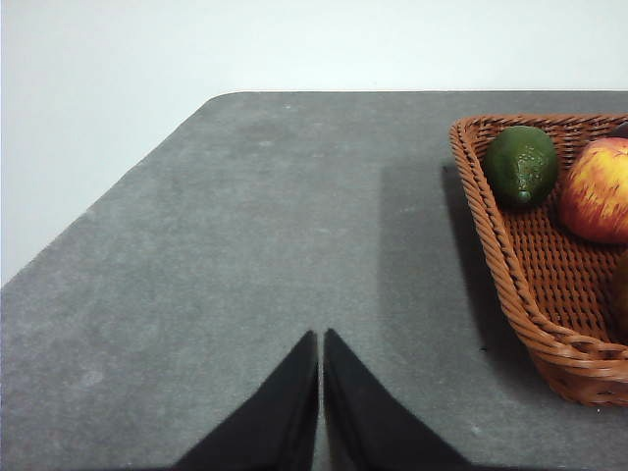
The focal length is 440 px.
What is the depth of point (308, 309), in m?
0.296
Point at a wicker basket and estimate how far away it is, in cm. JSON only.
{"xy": [552, 275], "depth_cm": 30.0}
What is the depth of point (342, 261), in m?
0.338
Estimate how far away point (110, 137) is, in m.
0.782
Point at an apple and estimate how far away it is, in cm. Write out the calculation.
Location: (594, 198)
Opposite edges: (593, 141), (593, 240)
Apparent span = 240 − 141 = 99 px
True span ≈ 6.9 cm
Distance = focal length × true span ÷ apparent span = 440 × 6.9 ÷ 99 = 30.7 cm
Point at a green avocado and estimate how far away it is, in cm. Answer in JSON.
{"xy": [520, 159], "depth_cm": 34.5}
